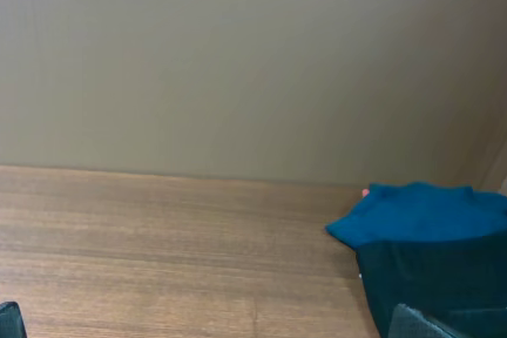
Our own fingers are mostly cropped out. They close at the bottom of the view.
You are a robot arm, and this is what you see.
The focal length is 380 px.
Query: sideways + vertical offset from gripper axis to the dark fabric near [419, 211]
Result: Right 24.8 cm, down 15.4 cm
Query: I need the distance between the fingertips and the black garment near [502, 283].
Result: Around 41.2 cm
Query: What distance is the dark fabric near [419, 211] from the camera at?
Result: Around 46.5 cm
